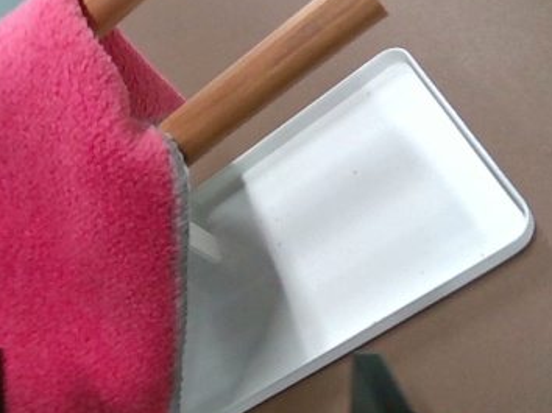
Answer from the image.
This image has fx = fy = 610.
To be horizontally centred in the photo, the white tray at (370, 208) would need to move left.
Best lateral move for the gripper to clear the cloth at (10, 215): right.
